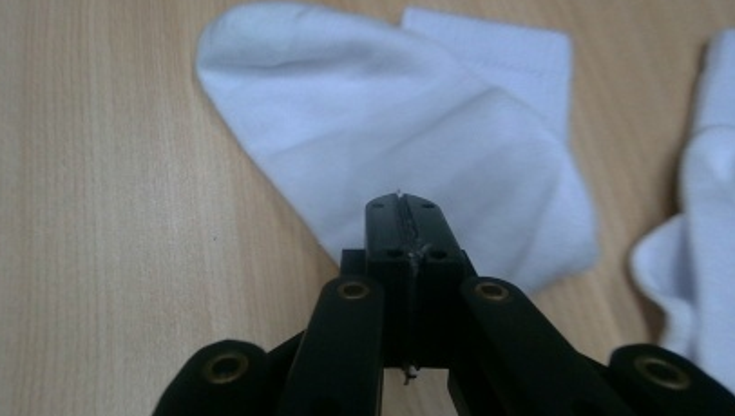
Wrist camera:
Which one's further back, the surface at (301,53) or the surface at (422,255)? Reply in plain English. Comparing the surface at (422,255) and the surface at (301,53), the more distant object is the surface at (301,53).
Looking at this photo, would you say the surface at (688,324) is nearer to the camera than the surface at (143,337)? no
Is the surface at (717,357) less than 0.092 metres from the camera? no
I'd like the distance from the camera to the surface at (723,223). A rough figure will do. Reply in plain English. From the viewpoint of this photo, the surface at (723,223) is 0.16 metres away.
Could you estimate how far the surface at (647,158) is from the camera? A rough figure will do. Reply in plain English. By my estimate, the surface at (647,158) is 0.16 metres from the camera.
